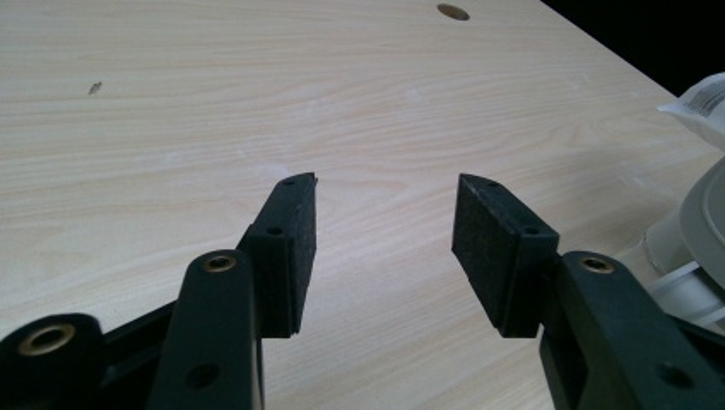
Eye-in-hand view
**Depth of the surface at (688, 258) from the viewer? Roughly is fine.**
0.17 meters

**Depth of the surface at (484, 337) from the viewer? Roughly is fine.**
0.22 meters

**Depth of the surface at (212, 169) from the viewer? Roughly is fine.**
0.24 meters

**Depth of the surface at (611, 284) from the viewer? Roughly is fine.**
0.07 meters

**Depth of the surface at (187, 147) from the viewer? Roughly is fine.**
0.25 meters

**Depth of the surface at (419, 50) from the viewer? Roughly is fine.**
0.42 meters

